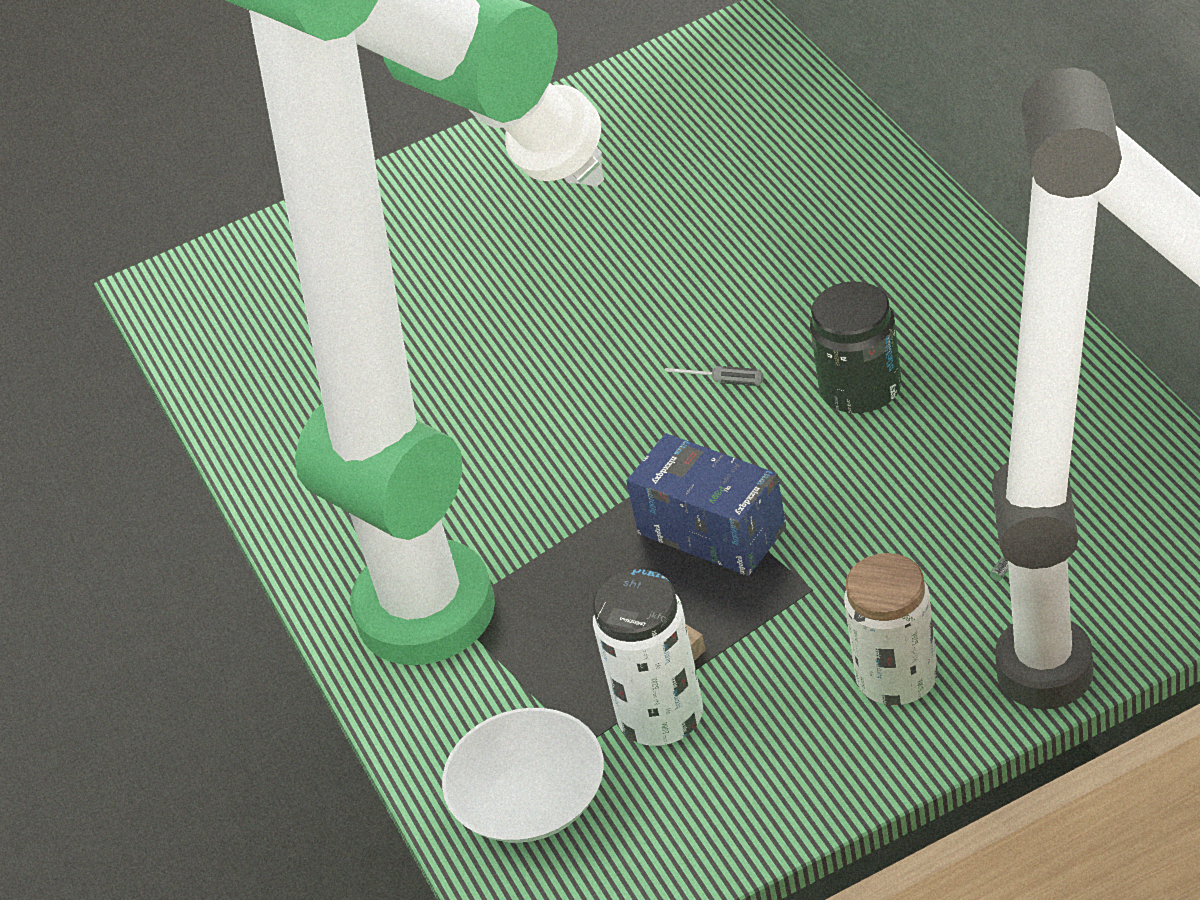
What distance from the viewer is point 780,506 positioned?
2297 millimetres

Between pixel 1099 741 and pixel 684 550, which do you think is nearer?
pixel 684 550

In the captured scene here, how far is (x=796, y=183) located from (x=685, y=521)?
0.515 meters

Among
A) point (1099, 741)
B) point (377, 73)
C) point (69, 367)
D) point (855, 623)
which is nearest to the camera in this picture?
point (855, 623)

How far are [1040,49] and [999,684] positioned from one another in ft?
1.887

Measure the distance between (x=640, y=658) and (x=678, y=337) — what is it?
1.703ft

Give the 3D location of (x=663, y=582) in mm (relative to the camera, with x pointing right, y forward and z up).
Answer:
(51, 2097, -107)

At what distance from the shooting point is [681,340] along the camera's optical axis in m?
2.518

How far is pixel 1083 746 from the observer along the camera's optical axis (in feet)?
9.758

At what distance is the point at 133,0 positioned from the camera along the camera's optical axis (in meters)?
4.372

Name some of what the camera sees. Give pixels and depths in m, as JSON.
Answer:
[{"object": "box", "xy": [707, 503], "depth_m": 2.259}]

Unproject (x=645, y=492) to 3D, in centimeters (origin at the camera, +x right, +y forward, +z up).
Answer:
(4.0, 229.1, -3.8)

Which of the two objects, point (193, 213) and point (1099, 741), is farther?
point (193, 213)

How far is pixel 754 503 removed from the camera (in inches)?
88.66

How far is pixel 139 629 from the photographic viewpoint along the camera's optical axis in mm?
3346

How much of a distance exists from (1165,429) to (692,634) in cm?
47.6

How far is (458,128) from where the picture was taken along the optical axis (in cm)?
281.2

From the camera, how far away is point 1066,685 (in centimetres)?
211.2
